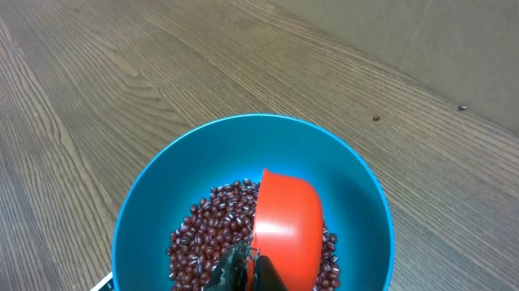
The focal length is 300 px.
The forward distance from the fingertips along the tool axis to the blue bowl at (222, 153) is 15.0 cm.
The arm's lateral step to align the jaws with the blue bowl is 2.6 cm left.
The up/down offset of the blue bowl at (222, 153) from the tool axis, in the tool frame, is 2.3 cm down.
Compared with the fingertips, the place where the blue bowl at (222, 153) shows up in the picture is higher.
